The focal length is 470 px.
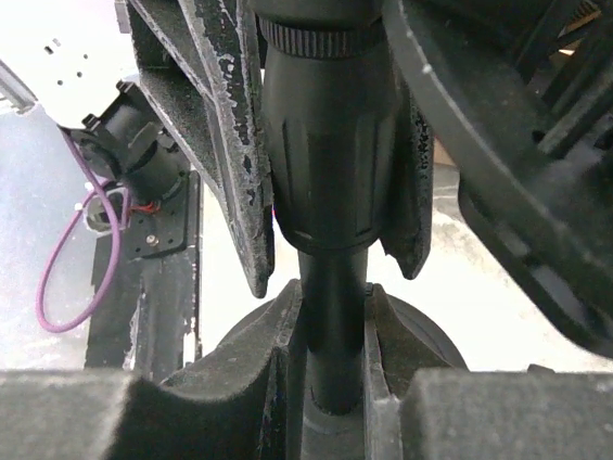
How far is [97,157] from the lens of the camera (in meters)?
0.49

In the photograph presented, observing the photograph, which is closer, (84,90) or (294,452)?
(294,452)

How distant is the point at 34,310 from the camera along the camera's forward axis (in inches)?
22.05

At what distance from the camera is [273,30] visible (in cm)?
7.6

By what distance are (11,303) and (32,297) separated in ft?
0.09

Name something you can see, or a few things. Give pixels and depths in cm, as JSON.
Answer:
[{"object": "thin pole", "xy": [334, 296], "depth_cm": 11.0}, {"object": "collar", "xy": [327, 139], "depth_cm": 8.1}]

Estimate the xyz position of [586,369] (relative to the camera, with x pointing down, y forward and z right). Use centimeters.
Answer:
(11.4, 35.9, 22.8)

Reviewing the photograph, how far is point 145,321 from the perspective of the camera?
1.668 feet

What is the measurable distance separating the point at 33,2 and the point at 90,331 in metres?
0.31

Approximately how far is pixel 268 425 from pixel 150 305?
472 mm

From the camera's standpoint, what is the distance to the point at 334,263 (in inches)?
4.02

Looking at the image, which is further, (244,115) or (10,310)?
(10,310)

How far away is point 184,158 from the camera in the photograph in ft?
2.01

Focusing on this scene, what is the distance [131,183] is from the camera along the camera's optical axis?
0.55 m

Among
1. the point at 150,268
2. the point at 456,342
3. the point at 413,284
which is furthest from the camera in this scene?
the point at 150,268

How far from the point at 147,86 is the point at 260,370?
8.9 centimetres

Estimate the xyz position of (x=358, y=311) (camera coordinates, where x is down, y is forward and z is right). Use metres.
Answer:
(0.020, 0.117, 0.013)

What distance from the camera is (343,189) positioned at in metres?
0.09
